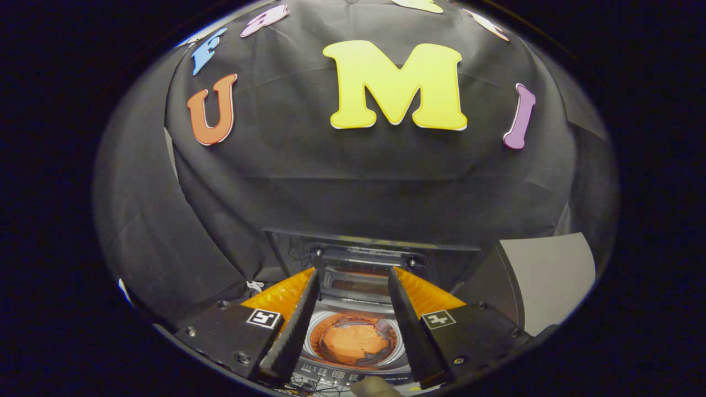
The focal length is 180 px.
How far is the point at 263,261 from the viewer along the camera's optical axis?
934 mm

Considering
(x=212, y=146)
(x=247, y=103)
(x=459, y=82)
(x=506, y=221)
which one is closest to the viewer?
(x=459, y=82)

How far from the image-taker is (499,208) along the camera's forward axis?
0.559m

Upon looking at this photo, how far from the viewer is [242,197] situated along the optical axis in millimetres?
630

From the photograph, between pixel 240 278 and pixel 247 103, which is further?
pixel 240 278

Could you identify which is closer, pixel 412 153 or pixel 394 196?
pixel 412 153

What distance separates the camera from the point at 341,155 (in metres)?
0.489

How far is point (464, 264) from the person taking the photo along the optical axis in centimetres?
22.8

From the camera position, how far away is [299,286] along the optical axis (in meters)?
0.107

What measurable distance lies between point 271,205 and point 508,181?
93.2 centimetres

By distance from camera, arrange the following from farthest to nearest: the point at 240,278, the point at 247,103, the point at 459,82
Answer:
the point at 240,278
the point at 247,103
the point at 459,82

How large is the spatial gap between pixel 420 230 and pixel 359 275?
1.462 ft

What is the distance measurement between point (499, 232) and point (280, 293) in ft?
2.983

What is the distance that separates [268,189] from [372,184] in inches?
14.64

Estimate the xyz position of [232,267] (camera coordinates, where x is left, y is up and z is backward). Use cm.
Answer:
(76.9, -46.7, -80.7)

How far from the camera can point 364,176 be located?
525 mm

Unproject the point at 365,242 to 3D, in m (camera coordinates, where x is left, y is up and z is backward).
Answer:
(-0.010, -0.068, -0.242)

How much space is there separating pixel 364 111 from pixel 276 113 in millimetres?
256

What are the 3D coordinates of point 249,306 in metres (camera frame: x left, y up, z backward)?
(0.062, -0.070, -0.069)

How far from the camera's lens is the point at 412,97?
1.159 feet

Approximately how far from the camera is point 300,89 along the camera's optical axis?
1.205ft

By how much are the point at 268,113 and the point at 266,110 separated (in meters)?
0.014

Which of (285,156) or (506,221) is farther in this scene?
(506,221)
